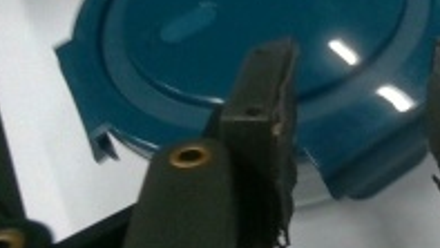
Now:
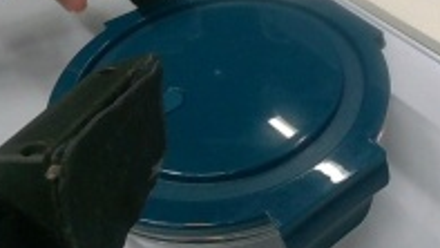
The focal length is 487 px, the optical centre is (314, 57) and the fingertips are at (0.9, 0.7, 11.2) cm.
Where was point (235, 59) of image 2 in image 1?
out of view
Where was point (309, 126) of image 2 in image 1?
[362, 49]
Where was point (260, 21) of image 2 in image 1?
out of view
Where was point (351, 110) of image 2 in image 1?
[414, 32]
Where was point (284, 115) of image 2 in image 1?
[334, 36]
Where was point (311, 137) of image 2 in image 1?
[364, 62]
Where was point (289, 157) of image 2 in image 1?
[336, 84]
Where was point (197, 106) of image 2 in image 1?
[232, 23]
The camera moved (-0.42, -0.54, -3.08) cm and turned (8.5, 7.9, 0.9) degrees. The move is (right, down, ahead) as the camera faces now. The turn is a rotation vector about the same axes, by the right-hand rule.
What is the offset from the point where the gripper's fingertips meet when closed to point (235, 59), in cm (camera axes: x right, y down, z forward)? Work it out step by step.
Match in image 1: out of view, so can't triangulate
Estimated depth ≈ 22.0 cm
Right of the camera = (x - centre x) * depth / focal length = (235 - 314) * 22.0 / 487 = -3.6 cm
Down from the camera = (y - centre y) * depth / focal length = (59 - 57) * 22.0 / 487 = 0.1 cm
Offset = (right, down, depth) - fingertips = (-3.6, 0.1, 22.0) - (0.9, 0.7, 11.2) = (-4.5, -0.6, 10.8) cm
Between the fingers? no
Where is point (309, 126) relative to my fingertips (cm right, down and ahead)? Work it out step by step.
Match in image 1: (362, 49)
Lens distortion: small
With the camera's turn undone = (362, 49) rotated by (-8.5, -7.9, -0.9) degrees = (295, 121)
Disparity in x = 295 - 309 = -14 px
Pixels from centre = 295 - 314 = -19 px
Depth = (focal length * move right - pixels from centre * move ahead) / disparity = (487 * (-0.42) - (-19) * (-3.08)) / (-14) = (-204.54 - 58.52) / (-14) = -263.06 / (-14) = 18.8 cm
Right of the camera = (x - centre x) * depth / focal length = (309 - 314) * 18.8 / 487 = -0.2 cm
Down from the camera = (y - centre y) * depth / focal length = (126 - 57) * 18.8 / 487 = 2.7 cm
Offset = (right, down, depth) - fingertips = (-0.2, 2.7, 18.8) - (0.9, 0.7, 11.2) = (-1.1, 2.0, 7.6) cm
Between the fingers? no
